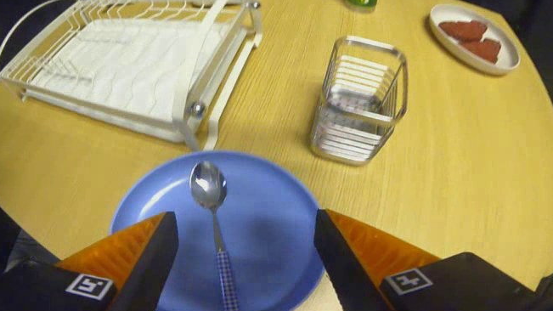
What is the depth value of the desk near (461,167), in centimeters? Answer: 26.5
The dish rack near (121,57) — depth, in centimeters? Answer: 36.3
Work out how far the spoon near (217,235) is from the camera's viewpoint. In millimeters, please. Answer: 238
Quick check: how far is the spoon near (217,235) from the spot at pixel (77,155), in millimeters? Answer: 215
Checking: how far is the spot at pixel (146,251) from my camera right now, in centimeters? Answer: 10.4
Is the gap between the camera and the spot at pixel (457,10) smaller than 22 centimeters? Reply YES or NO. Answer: NO
